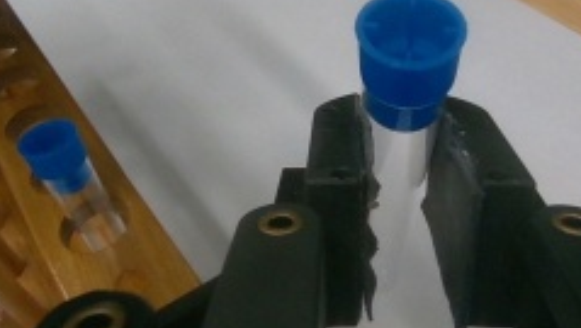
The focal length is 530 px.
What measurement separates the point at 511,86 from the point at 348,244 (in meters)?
0.302

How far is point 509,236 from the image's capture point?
7.4cm

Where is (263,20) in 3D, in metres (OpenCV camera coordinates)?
(-0.020, -0.109, 0.397)

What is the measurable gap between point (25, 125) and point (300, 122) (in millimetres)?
153

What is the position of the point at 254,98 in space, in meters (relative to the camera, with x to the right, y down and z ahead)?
(-0.023, -0.043, 0.344)

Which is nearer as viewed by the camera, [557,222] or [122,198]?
[557,222]

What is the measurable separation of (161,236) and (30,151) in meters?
0.048

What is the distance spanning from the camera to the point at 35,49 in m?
0.249

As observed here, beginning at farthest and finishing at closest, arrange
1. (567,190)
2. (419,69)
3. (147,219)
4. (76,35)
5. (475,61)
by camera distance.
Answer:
(76,35) > (475,61) > (567,190) > (147,219) > (419,69)

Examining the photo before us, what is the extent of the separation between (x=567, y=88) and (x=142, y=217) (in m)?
0.282

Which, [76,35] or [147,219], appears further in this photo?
[76,35]

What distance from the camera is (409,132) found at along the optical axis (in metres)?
0.078

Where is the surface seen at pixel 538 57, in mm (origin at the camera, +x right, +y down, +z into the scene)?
(175, -75, 352)

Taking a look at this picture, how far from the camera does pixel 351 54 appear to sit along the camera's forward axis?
36.6cm

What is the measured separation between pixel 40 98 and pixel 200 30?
185 millimetres

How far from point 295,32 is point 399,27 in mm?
331

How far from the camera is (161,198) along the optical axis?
29.9 centimetres

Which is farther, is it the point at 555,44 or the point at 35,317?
the point at 555,44

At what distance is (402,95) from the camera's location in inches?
2.67

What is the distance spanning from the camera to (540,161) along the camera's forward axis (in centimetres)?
29.4

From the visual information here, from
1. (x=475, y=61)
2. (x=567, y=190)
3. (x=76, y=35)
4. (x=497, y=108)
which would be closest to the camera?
(x=567, y=190)

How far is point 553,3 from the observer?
42.5 centimetres

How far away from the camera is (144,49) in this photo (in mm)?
384
